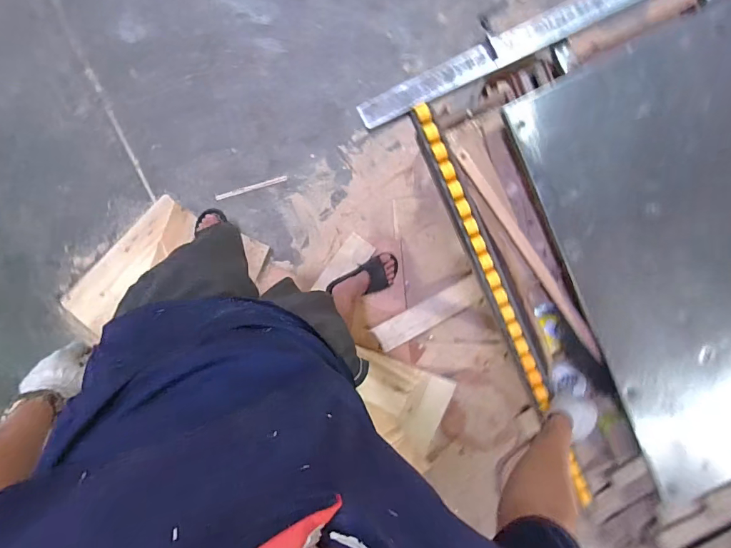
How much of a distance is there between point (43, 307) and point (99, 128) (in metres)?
0.599

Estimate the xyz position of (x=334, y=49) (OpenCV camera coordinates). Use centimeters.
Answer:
(-9.3, -70.4, 131.3)

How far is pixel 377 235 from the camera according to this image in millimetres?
1372

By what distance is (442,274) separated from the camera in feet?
4.500

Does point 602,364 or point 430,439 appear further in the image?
point 430,439

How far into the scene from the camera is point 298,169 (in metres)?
1.356

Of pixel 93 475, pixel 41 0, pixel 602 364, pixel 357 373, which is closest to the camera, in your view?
pixel 93 475

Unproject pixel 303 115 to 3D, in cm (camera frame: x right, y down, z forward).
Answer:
(-19.1, -49.7, 131.6)

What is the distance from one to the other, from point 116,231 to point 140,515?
54.18 inches

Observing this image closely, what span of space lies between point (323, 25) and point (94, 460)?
1363mm

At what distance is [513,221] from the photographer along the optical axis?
0.761m

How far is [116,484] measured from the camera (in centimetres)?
24.1

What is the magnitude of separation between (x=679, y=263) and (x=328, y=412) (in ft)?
2.285

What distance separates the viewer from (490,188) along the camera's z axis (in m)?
0.763

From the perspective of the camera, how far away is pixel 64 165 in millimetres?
1343

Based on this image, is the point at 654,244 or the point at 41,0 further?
the point at 41,0

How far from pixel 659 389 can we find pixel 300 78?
4.107 feet

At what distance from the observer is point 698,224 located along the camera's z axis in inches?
27.42

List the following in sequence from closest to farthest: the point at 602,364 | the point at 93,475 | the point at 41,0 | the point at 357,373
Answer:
the point at 93,475 < the point at 357,373 < the point at 602,364 < the point at 41,0

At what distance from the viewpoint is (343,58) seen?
131.5cm

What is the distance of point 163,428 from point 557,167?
2.185ft

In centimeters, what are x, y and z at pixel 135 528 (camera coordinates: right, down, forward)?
(-11.0, 12.2, 20.6)

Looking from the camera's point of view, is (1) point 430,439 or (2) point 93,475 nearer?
(2) point 93,475
